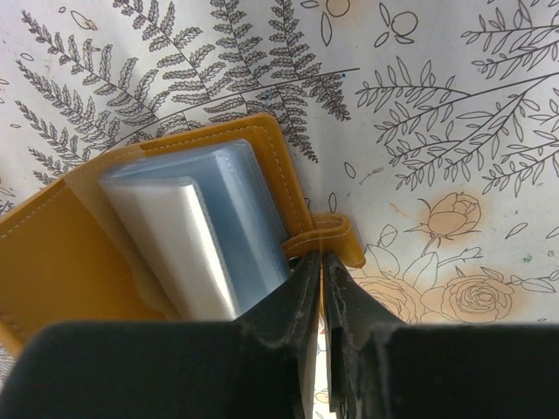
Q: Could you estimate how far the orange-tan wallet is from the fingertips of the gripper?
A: 89 millimetres
